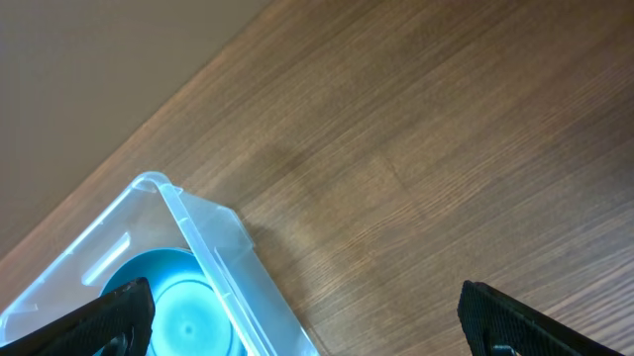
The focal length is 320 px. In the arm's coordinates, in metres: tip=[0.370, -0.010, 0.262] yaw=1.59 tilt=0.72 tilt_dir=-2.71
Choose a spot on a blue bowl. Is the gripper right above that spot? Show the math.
Blue bowl: pixel (192, 329)
Spot straight below the gripper: (399, 260)
Error right in the image ≈ -0.238 m
Error up in the image ≈ -0.083 m
Image right, in the arm's axes = (cos(yaw), sin(yaw)) = (cos(1.59), sin(1.59)) = (-0.019, 1.000)
Image up, in the arm's axes = (-sin(yaw), cos(yaw)) = (-1.000, -0.019)
Move = error right * image right + error up * image up = -0.238 * (-0.019, 1.000) + (-0.083) * (-1.000, -0.019) = (0.088, -0.236) m
Goal = tip + move = (0.370, -0.010) + (0.088, -0.236) = (0.458, -0.246) m
Distance to move = sqrt(0.088^2 + (-0.236)^2) = 0.252 m
Lined up (within 0.02 m)? 0.252 >= 0.02, so no
